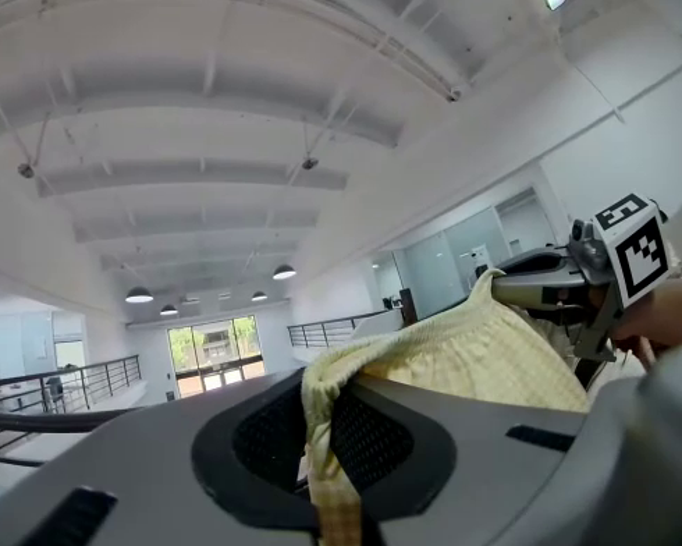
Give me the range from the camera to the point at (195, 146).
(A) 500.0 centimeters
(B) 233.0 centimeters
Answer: B
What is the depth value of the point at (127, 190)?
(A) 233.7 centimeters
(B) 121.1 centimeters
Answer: A
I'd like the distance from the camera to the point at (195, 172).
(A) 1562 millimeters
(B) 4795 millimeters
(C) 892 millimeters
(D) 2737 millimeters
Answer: D
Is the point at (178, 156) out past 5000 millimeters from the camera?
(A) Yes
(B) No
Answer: B
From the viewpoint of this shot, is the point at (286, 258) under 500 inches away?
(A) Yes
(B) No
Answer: A
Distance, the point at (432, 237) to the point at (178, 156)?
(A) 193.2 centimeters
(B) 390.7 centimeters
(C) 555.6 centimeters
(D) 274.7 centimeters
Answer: C
